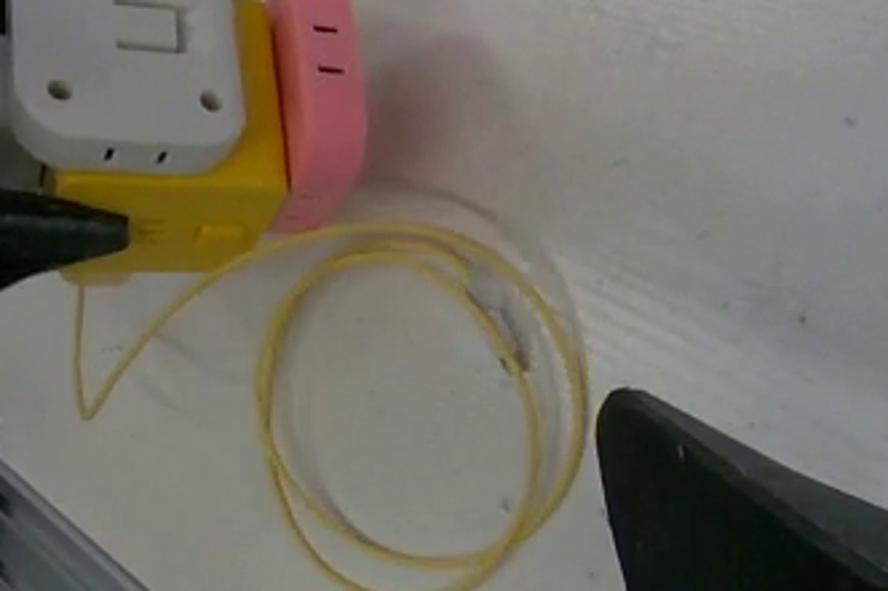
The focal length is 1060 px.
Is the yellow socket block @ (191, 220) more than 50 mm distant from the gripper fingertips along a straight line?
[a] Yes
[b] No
a
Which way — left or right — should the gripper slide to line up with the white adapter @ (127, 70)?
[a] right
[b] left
b
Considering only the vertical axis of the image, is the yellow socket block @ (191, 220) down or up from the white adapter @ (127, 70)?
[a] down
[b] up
a
